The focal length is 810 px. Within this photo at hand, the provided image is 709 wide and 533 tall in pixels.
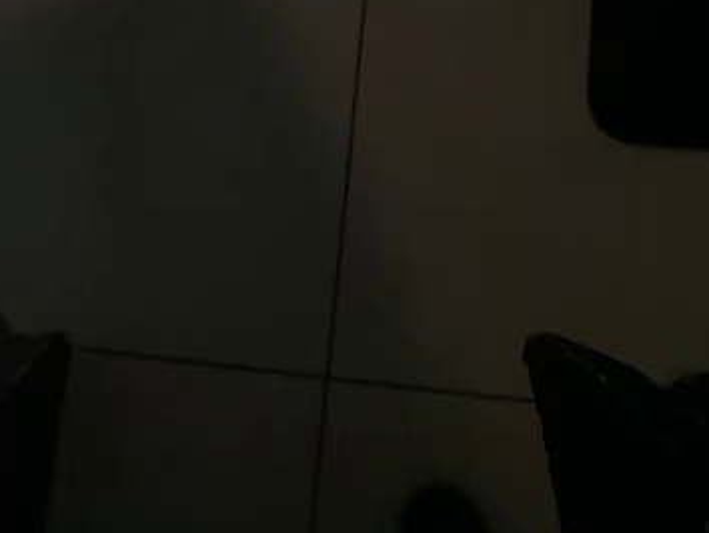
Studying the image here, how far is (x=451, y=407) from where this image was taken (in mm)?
667

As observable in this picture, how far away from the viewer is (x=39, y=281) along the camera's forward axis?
0.662m

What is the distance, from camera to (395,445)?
0.662 m

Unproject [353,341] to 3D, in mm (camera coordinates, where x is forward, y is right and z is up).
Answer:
(669, -2, -62)

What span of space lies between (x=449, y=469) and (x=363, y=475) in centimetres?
6.9

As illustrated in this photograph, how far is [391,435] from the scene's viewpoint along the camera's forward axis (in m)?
0.663

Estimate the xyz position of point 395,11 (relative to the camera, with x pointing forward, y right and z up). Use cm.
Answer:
(70.1, 3.4, 21.9)

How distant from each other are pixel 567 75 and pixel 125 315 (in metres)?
0.424

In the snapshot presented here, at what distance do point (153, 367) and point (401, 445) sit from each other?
215 millimetres

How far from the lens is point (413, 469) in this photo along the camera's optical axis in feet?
2.166

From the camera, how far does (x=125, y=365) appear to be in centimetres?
66.1

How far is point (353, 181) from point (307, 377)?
16.9cm

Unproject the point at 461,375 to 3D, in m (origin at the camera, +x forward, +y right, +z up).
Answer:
(0.670, 0.085, -0.089)

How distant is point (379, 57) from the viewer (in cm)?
69.6

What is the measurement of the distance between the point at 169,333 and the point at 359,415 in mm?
172

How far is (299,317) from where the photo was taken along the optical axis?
670mm

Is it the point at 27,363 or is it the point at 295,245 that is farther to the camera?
the point at 295,245

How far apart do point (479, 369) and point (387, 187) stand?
167 mm

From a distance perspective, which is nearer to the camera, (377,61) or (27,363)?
(27,363)

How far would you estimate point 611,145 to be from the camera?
69.4cm
